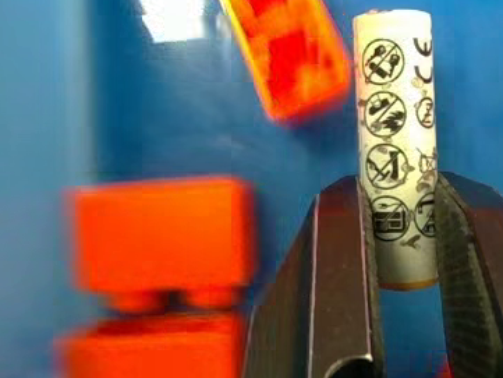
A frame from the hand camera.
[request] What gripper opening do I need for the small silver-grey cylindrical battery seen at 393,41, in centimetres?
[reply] ~1.3 cm
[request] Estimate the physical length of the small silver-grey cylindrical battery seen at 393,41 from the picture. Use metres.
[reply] ~0.048 m
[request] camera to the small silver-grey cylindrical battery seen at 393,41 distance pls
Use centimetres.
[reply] ~9.6 cm
